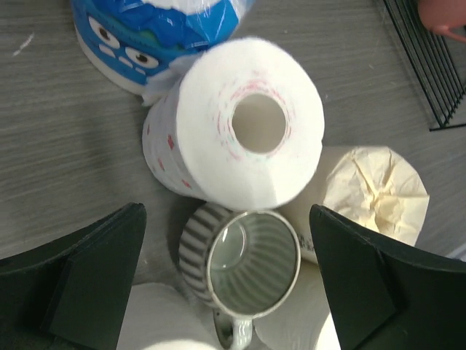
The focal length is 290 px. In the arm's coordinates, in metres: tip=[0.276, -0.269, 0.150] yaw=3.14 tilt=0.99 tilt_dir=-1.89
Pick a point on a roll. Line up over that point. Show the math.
Roll: at (231, 140)
Spot straight below the gripper: (167, 201)
Error right in the picture ≈ 0.012 m
Error up in the picture ≈ 0.041 m
Picture right, in the arm's axes = (cos(yaw), sin(yaw)) = (cos(3.14), sin(3.14)) = (-1.000, 0.002)
Picture up, in the arm's axes = (-sin(yaw), cos(yaw)) = (-0.002, -1.000)
Move = error right · picture right + error up · picture up = 0.012 · (-1.000, 0.002) + 0.041 · (-0.002, -1.000) = (-0.012, -0.041) m
New position = tip + move = (0.276, -0.269) + (-0.012, -0.041) = (0.264, -0.310) m
Length of the move = √((-0.012)² + (-0.041)²) = 0.043 m
Lined up before moving (within 0.02 m)? 0.043 ≥ 0.02, so no
